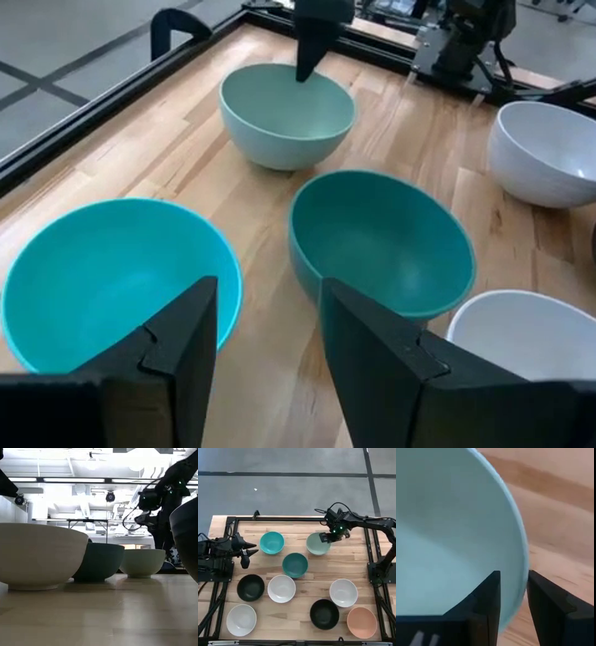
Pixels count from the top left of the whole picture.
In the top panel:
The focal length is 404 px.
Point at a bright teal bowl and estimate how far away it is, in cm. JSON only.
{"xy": [120, 298], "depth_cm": 31.6}
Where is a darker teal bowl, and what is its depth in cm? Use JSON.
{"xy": [381, 255], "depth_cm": 37.3}
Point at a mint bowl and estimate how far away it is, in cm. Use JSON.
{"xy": [285, 114], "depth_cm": 49.3}
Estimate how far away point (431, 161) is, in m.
0.52
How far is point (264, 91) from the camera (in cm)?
48.4
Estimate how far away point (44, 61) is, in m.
2.23
